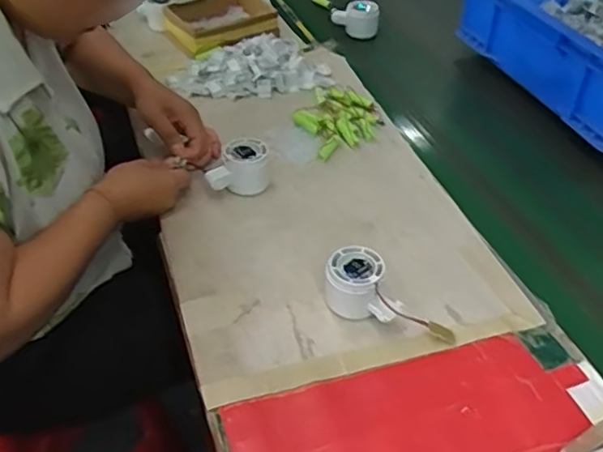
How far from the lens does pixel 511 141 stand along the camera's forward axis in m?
1.101

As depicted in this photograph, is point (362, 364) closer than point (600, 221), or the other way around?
point (362, 364)

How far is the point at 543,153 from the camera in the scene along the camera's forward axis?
1063 millimetres

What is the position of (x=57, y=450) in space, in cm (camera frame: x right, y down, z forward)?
(-38.8, 35.8, 98.5)

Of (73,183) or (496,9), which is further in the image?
(496,9)

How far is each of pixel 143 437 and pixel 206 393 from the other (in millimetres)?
573

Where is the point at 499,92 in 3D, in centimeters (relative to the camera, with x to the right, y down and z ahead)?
(33.9, -22.8, 106.0)

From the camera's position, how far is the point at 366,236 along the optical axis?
0.721 metres

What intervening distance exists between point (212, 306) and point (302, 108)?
1.242 ft

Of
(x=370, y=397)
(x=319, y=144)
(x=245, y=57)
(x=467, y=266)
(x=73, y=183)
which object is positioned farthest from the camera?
(x=245, y=57)

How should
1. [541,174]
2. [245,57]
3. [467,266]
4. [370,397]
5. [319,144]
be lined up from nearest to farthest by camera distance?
[370,397], [467,266], [319,144], [245,57], [541,174]

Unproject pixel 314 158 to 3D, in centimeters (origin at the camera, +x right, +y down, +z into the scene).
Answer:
(1.8, -8.9, 81.5)

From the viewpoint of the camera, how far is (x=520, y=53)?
0.958 m

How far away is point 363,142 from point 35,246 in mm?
449

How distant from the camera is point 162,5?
1067mm

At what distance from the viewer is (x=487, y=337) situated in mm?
601

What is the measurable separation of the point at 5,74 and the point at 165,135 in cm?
24.6

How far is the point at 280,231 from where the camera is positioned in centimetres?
73.1

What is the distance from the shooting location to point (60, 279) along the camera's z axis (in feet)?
1.991

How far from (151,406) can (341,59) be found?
0.651 meters

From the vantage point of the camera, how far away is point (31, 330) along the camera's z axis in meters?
0.586

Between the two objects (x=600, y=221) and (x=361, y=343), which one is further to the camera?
(x=600, y=221)

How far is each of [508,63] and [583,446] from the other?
0.655 meters
